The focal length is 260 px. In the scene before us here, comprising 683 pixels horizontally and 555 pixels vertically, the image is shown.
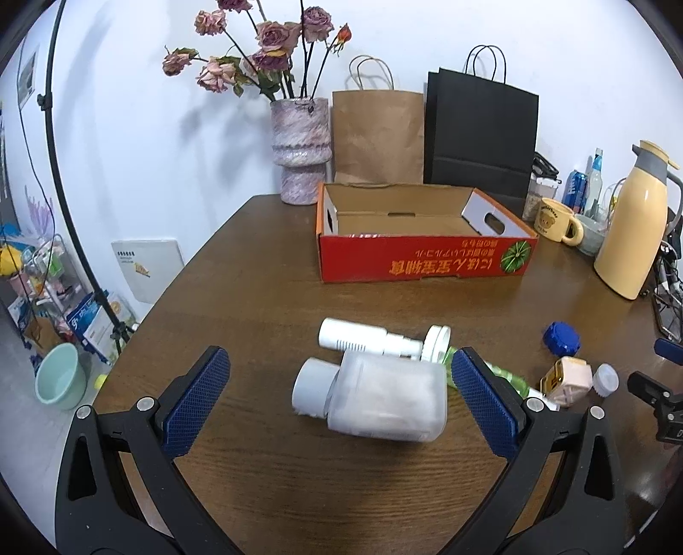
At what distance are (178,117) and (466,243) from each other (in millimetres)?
763

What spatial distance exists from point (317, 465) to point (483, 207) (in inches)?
19.55

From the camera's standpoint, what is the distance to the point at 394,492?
0.437ft

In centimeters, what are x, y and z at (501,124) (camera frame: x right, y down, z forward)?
(34.0, -30.9, 41.1)

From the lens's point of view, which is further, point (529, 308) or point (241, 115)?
point (241, 115)

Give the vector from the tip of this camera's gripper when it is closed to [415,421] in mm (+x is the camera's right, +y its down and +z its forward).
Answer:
(51, 67, 21)

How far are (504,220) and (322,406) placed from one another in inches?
16.24

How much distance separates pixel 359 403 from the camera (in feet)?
0.528

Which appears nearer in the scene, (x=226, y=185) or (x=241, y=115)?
(x=241, y=115)

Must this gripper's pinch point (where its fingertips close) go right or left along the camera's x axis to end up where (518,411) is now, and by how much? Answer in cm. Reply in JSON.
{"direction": "right", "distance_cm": 5.4}

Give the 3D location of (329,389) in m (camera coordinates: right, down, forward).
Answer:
(-0.007, 0.081, 0.168)

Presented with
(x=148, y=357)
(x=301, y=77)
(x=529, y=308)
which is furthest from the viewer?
(x=301, y=77)

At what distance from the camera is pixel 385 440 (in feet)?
0.558

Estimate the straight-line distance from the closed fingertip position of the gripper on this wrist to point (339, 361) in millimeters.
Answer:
116

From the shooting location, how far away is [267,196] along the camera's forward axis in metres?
0.628

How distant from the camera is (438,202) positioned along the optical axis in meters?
0.500

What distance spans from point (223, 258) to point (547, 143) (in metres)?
0.830

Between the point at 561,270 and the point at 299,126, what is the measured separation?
0.567 meters

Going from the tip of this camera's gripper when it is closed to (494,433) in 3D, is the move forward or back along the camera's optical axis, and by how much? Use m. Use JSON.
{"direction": "back", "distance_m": 0.069}

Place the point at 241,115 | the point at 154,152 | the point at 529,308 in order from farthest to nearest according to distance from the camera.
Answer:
1. the point at 154,152
2. the point at 241,115
3. the point at 529,308

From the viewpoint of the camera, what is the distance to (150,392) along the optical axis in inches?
7.40

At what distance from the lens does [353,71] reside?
471 mm

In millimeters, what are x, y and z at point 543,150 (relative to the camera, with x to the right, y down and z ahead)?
(560, -333, 504)

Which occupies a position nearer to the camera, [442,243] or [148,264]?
[442,243]

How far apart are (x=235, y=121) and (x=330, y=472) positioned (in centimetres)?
71.3

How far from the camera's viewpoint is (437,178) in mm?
500

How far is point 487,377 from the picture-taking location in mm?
78
